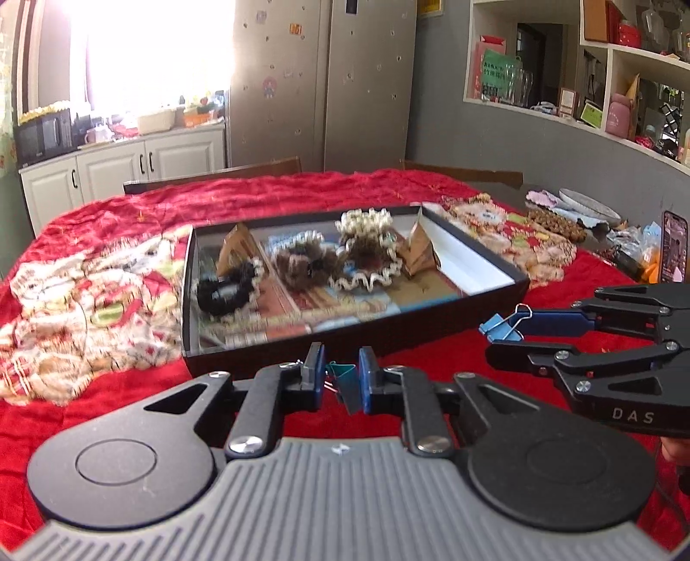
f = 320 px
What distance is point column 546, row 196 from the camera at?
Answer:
It's about 743 mm away.
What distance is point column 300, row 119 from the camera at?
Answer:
It's about 1349 mm away.
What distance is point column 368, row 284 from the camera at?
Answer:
It's about 306 mm away.
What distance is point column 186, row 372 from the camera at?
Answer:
It's about 220 mm away.
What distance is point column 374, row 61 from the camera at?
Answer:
It's about 1312 mm away.
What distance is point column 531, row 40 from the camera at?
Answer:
It's about 2043 mm away.
